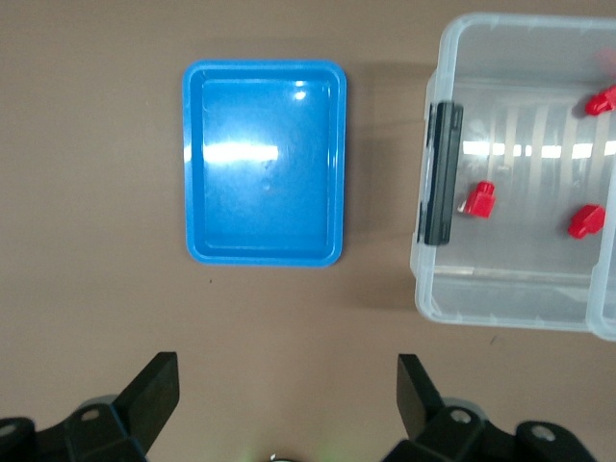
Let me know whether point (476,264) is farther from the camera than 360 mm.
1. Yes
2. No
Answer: 1
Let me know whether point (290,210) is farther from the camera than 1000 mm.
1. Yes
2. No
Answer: 2
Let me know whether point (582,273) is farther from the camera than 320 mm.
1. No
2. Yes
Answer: 2
